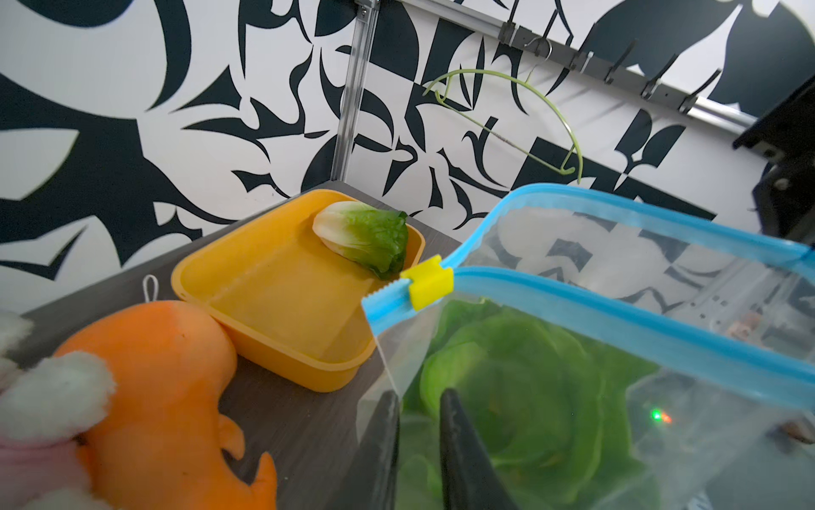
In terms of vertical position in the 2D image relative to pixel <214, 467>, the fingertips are further up.
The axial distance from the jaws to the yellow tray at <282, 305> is 27 cm.
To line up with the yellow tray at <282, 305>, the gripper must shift left.
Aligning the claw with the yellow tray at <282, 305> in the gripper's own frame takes 19 cm left and 17 cm down.
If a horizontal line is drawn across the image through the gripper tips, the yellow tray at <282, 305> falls above it.
